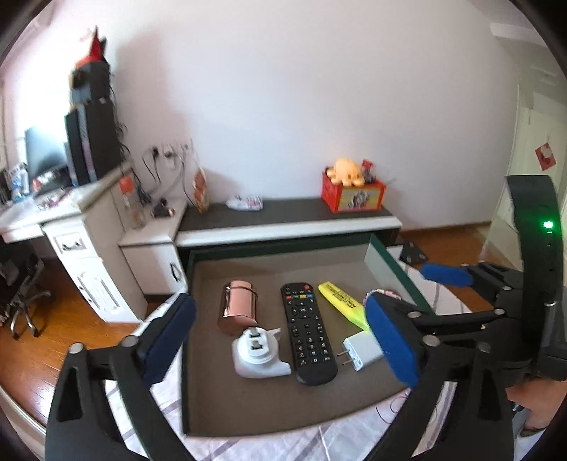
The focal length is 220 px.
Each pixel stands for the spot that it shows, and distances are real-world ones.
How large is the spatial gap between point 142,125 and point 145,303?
3.223 feet

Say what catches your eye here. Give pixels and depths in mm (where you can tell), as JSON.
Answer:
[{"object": "rose-gold canister", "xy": [238, 311], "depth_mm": 217}, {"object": "black remote", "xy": [307, 331], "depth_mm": 225}, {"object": "white plug adapter", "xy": [258, 352], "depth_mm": 175}, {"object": "white desk", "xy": [53, 212]}, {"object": "shallow dark-rimmed tray", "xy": [226, 418]}, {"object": "white charger", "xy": [361, 349], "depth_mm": 198}]

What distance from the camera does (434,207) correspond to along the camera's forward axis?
1579 mm

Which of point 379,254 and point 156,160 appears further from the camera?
point 156,160

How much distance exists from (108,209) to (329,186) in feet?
3.69

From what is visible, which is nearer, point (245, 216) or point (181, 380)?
point (181, 380)

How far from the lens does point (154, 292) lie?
103.0 centimetres

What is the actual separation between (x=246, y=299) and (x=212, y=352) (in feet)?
0.25

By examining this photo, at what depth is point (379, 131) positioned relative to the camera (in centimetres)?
114.7

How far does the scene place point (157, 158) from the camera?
1002mm

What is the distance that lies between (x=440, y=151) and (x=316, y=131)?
3.559ft

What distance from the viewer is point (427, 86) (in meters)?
0.99

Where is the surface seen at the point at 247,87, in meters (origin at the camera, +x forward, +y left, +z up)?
(0.914, 0.157, 0.731)

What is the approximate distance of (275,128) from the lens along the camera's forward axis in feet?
3.47

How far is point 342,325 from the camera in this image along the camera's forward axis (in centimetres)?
24.3

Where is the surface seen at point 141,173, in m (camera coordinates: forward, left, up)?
(1.020, 0.765, 0.333)

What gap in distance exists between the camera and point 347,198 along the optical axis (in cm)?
112.2

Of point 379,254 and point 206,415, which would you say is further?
point 379,254
